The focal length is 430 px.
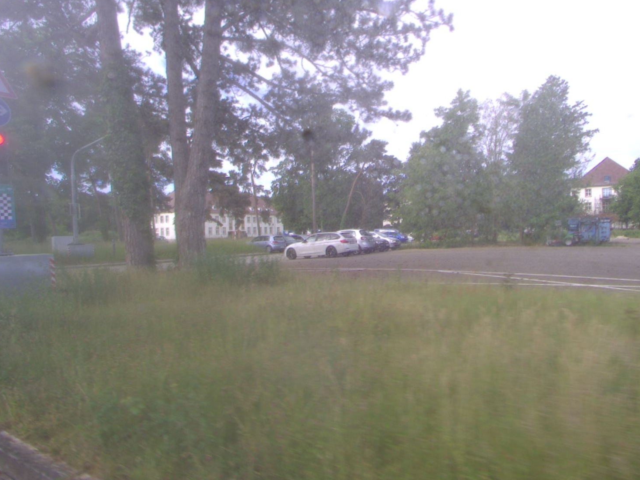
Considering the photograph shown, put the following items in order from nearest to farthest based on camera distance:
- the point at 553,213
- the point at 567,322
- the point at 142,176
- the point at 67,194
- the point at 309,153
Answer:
the point at 567,322, the point at 142,176, the point at 309,153, the point at 553,213, the point at 67,194

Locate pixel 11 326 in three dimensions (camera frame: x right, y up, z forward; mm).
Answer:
(-3550, -962, 5284)

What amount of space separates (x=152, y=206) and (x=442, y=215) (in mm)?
19445

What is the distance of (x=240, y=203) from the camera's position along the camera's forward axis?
42.2 meters

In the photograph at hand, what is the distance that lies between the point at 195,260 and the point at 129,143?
418 cm

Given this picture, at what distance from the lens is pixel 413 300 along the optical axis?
6512mm

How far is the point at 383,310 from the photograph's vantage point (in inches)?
213

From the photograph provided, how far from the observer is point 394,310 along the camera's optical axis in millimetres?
5637

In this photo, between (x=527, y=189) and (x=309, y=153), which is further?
(x=527, y=189)

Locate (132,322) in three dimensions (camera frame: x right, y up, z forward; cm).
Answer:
(-259, -111, 620)

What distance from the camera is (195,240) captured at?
1188 centimetres

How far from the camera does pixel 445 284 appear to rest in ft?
27.4

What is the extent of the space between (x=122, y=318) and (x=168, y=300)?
1.61 metres

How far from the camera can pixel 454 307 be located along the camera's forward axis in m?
5.52

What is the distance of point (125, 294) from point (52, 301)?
7.84 feet

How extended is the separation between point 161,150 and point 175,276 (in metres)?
58.7

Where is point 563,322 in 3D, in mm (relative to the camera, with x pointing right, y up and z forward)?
(2944, -956, 4917)

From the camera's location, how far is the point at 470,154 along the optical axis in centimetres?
3133

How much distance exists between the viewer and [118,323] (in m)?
6.04

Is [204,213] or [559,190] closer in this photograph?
[204,213]

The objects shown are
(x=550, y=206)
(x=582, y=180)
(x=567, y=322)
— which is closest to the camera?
(x=567, y=322)

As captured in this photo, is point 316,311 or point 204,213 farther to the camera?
point 204,213

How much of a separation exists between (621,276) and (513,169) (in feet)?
55.7
